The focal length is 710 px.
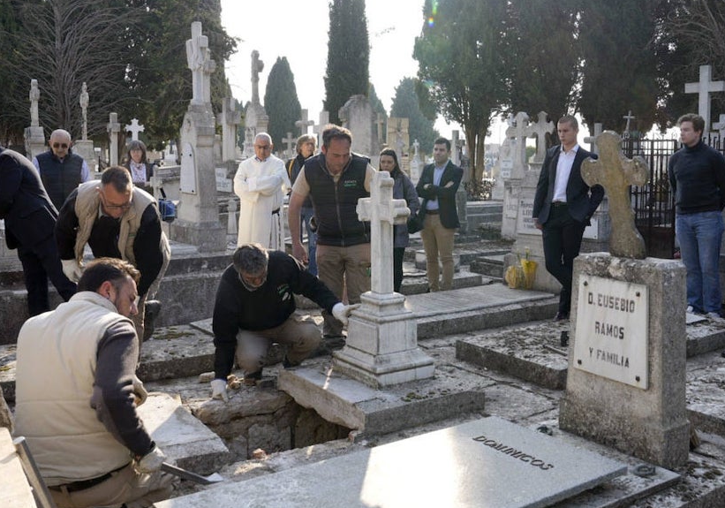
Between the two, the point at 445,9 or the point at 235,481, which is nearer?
the point at 235,481

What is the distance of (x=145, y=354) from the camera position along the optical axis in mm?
5374

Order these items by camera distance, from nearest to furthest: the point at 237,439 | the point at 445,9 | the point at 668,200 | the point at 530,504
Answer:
the point at 530,504 → the point at 237,439 → the point at 668,200 → the point at 445,9

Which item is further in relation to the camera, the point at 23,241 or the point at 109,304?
the point at 23,241

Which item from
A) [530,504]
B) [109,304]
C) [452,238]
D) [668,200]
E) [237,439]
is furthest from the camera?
[668,200]

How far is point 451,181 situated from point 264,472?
16.4 feet

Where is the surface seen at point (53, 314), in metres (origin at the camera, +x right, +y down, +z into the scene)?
(-1.31, 0.26, 3.09)

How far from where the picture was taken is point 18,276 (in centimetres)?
697

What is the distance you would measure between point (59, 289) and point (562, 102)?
21.1 meters

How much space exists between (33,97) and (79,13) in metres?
9.37

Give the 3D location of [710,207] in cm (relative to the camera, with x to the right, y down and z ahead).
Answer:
(306, -41, 608)

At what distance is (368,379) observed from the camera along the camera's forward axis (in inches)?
179

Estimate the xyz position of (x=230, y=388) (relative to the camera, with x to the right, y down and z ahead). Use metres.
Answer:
(-0.90, 0.91, 4.92)

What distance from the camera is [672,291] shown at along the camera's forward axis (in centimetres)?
317

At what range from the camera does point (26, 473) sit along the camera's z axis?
107 inches

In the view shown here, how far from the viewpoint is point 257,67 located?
1395 centimetres

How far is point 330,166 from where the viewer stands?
17.3 ft

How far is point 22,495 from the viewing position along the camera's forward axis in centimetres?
228

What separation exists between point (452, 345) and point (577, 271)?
269 cm

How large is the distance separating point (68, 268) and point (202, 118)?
4813mm

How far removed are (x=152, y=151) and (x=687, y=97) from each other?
22227 mm

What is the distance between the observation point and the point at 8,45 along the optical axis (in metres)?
25.9

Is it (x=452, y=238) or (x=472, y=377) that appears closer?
(x=472, y=377)
